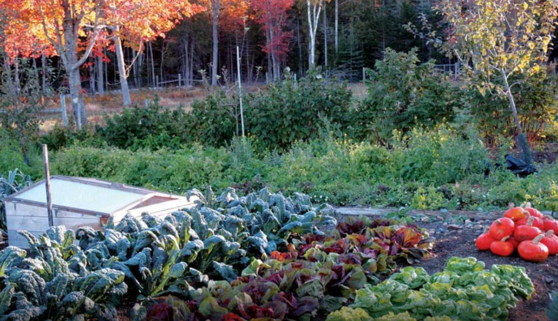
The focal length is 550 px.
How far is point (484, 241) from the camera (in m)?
4.348
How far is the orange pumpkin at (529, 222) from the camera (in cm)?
437.1
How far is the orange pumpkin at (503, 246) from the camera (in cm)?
418.8
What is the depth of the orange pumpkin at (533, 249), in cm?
404.3
